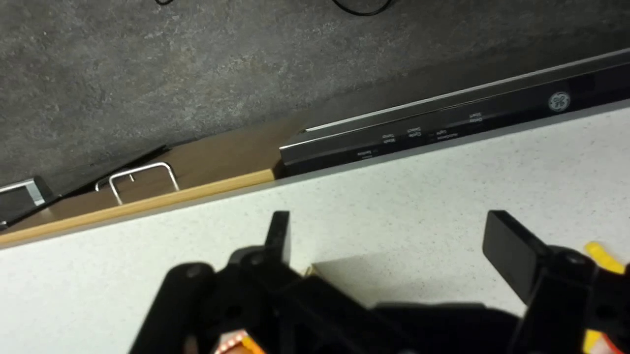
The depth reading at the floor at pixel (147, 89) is 4.4 ft.
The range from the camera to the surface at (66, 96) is 4.6 ft.
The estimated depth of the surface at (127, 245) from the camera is 1.5 ft.
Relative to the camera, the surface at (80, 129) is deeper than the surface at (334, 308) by 4.4 ft.
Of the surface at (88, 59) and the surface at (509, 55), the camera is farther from the surface at (88, 59).
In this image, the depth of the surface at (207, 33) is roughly 4.1 ft.
